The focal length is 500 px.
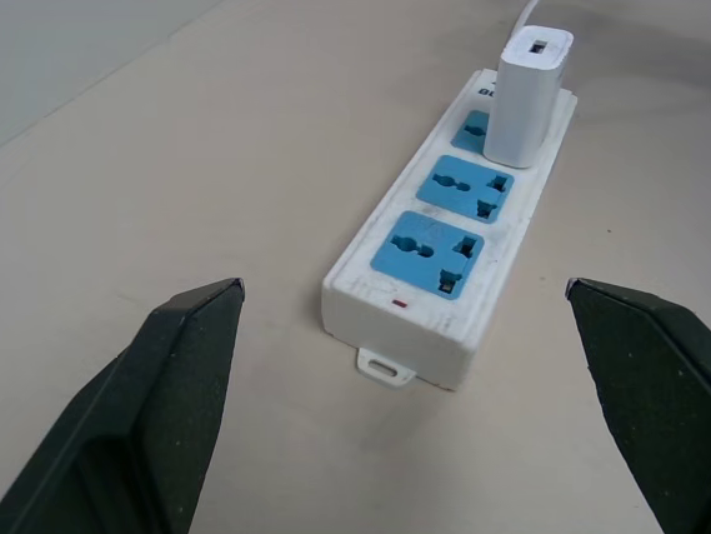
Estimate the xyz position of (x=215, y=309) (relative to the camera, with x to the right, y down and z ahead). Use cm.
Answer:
(-2.5, 0.8, 8.7)

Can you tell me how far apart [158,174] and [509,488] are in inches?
9.15

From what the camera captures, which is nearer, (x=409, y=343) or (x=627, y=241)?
(x=409, y=343)

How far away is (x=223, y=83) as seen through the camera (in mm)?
336

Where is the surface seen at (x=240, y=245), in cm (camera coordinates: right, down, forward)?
(-5.5, -1.0, 23.8)

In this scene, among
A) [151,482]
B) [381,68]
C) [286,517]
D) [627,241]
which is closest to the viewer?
[151,482]

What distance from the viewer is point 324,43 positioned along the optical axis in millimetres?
369

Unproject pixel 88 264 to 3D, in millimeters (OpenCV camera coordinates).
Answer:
(-125, -1, 230)

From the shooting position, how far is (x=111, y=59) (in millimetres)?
352

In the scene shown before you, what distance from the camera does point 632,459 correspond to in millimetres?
80

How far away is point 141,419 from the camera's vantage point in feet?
0.200

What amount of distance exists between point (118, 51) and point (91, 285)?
22.1cm

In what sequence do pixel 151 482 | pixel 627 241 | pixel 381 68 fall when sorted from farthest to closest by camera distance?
pixel 381 68 > pixel 627 241 > pixel 151 482

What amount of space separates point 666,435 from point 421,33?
1.211ft

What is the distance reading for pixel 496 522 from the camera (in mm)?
162

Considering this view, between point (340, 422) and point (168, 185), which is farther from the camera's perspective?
point (168, 185)

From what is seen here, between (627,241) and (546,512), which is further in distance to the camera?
(627,241)

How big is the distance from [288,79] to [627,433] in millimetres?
315

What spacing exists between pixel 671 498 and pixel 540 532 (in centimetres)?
10.4

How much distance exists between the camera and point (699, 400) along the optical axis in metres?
0.064

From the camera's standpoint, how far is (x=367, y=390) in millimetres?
192

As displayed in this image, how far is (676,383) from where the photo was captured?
0.069 meters

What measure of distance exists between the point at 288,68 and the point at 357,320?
23.4 cm
